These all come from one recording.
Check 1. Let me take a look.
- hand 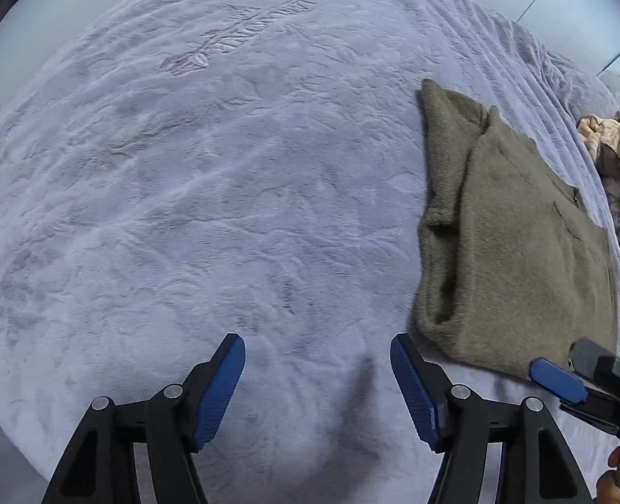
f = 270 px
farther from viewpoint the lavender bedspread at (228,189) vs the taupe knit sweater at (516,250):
The taupe knit sweater.
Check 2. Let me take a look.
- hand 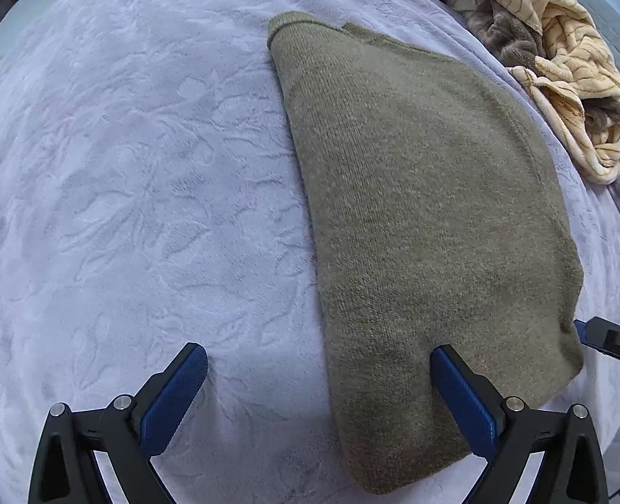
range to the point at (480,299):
11cm.
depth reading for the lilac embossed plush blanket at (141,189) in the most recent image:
13cm.
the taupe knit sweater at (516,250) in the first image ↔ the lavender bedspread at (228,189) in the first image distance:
23cm.
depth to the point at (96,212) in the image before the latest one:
13cm.
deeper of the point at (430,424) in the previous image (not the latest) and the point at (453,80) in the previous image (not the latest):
The point at (453,80) in the previous image (not the latest).
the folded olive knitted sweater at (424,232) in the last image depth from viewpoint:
11cm.
